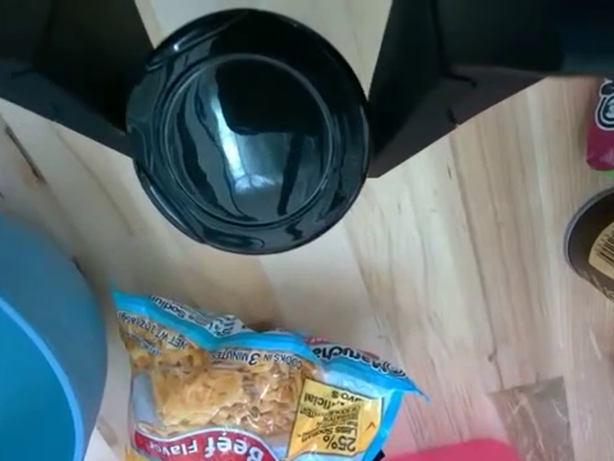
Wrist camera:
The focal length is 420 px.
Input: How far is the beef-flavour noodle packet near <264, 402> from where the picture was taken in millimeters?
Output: 177mm
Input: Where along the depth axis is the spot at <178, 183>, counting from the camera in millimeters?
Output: 79mm
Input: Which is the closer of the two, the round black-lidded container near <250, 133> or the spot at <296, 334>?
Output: the round black-lidded container near <250, 133>
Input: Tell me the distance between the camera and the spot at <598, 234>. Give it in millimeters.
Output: 174mm
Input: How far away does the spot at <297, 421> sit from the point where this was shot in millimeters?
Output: 171mm
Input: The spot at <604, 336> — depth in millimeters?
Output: 214mm
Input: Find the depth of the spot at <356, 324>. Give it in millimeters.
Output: 214mm
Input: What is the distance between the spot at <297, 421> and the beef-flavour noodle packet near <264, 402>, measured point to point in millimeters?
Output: 17mm
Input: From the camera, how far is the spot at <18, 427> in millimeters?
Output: 202mm
